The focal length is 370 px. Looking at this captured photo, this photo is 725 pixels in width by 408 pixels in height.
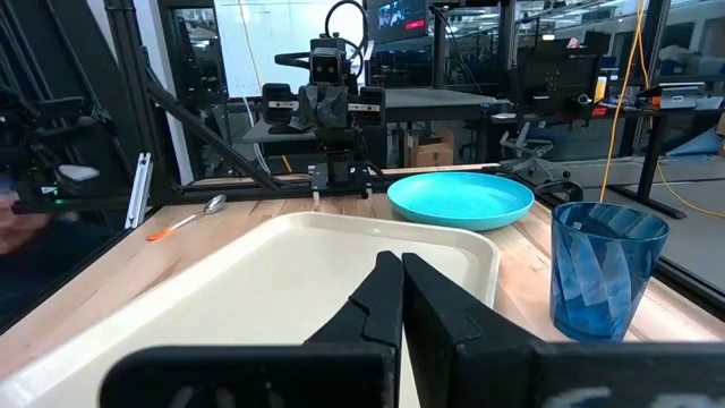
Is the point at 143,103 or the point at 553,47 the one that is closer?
the point at 143,103

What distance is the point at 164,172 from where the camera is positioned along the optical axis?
0.71 meters

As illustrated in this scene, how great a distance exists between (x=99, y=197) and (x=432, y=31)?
1.02 m

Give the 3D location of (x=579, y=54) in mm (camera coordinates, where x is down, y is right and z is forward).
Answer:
(-927, 1278, 2237)

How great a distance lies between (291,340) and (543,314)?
10.04 inches

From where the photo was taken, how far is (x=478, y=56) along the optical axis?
11.657 feet

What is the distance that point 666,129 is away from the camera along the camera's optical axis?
2959mm

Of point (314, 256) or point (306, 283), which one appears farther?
point (314, 256)

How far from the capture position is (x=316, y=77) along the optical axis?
549 mm

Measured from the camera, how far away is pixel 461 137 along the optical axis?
360.7 cm

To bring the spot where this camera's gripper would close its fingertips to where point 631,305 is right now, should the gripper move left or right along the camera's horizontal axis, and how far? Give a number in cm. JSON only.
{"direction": "right", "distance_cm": 21.0}

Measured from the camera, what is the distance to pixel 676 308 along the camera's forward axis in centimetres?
38.0

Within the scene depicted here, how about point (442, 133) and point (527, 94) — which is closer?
point (527, 94)

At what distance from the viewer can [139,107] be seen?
65.5cm

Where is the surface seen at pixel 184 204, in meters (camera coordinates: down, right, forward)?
(-0.004, -0.372, 0.735)

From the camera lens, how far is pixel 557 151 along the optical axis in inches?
144.56

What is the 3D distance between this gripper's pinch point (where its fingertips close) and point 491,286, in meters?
0.32

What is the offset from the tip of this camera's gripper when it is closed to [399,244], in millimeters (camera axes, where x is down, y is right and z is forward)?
(35, 31, 422)

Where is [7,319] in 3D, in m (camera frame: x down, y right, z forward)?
(0.119, -0.386, 0.390)

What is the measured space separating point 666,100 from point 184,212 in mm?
3092

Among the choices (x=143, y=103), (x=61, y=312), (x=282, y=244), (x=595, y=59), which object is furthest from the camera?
(x=595, y=59)

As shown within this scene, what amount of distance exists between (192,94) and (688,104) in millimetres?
3922

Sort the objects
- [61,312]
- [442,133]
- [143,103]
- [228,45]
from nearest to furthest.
[61,312] → [143,103] → [228,45] → [442,133]

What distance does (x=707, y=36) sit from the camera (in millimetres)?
3688

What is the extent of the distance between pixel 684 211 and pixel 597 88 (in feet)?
4.57

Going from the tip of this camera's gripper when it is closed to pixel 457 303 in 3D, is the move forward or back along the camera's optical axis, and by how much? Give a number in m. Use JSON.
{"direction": "back", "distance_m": 0.036}

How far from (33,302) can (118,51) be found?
16.71 inches
